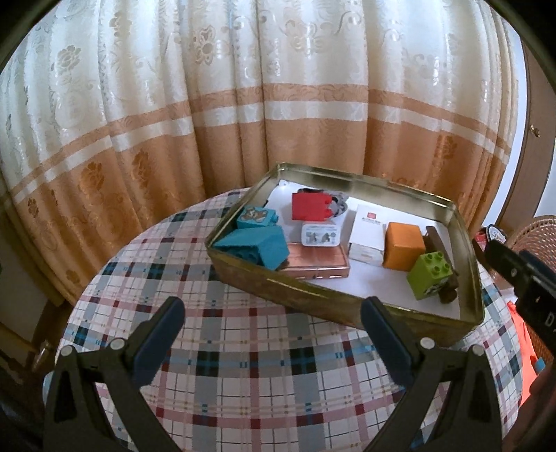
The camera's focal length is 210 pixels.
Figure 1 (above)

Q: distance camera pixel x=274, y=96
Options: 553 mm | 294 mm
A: 294 mm
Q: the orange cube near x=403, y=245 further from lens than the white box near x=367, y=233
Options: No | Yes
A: No
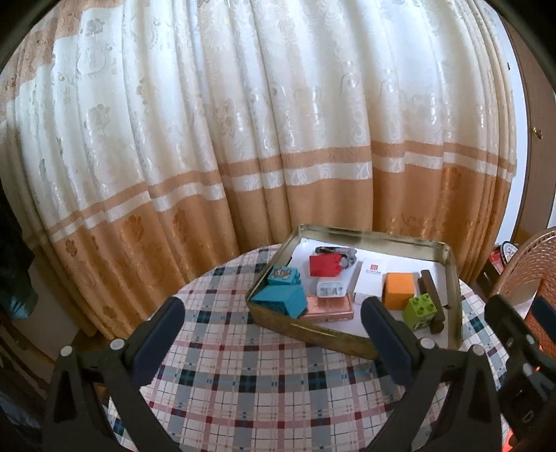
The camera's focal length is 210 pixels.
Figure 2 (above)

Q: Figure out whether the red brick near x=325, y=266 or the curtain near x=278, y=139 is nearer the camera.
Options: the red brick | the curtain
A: the red brick
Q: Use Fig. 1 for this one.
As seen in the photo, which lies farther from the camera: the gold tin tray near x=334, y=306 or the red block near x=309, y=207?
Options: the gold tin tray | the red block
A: the red block
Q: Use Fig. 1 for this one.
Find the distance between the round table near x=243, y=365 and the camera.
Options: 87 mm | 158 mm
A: 158 mm
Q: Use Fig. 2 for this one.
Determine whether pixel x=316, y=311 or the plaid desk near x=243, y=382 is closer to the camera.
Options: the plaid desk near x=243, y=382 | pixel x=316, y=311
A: the plaid desk near x=243, y=382
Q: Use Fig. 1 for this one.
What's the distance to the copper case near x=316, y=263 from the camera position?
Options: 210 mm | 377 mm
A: 210 mm
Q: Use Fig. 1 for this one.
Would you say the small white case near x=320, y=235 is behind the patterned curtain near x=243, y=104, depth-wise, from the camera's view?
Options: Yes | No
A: No
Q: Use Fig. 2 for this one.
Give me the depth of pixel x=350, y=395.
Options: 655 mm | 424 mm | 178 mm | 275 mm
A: 178 mm
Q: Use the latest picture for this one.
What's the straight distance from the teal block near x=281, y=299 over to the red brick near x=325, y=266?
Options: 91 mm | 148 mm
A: 91 mm
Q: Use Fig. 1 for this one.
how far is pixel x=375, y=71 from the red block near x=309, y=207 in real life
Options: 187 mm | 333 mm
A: 333 mm
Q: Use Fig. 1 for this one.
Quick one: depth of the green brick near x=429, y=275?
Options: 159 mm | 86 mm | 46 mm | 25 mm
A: 159 mm
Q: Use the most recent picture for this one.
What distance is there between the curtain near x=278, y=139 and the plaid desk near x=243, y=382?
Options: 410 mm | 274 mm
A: 410 mm
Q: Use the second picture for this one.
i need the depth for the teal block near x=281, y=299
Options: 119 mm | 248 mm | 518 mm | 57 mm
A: 248 mm
